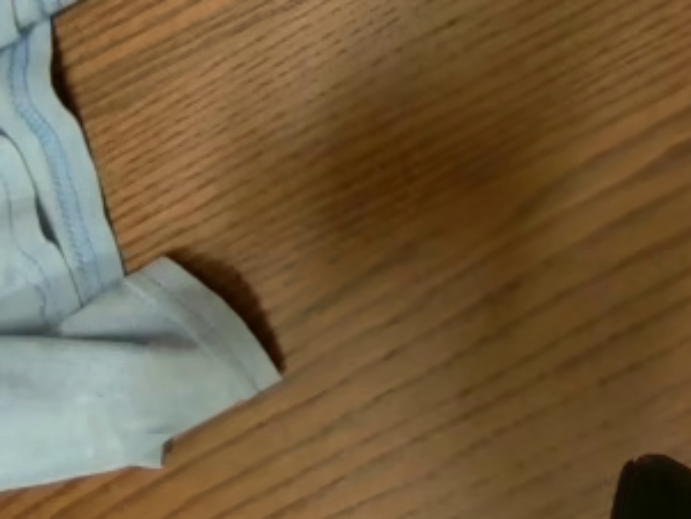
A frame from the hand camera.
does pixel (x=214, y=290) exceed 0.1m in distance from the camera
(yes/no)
Yes
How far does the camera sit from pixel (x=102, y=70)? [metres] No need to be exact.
0.23m
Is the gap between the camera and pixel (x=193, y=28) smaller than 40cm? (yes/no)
Yes
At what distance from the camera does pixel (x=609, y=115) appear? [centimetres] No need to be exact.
22cm
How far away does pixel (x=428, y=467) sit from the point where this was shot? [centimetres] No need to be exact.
25cm
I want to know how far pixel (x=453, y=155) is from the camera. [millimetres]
229mm
